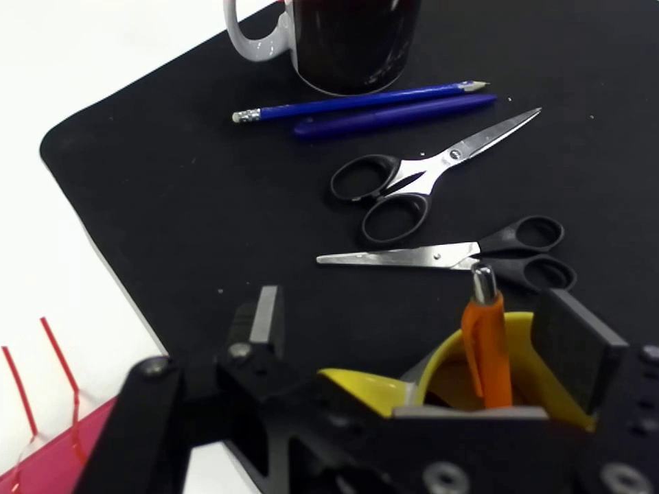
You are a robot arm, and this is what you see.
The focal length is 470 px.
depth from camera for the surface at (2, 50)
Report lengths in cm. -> Approximately 34.4 cm.
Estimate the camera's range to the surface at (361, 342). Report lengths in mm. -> About 260 mm from the camera.
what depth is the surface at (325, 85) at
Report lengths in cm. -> About 32.1 cm.
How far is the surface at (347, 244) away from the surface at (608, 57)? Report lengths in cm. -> Around 23.9 cm, point to point.
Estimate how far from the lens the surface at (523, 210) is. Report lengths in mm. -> I'd say 294 mm.
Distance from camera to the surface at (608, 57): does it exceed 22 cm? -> yes
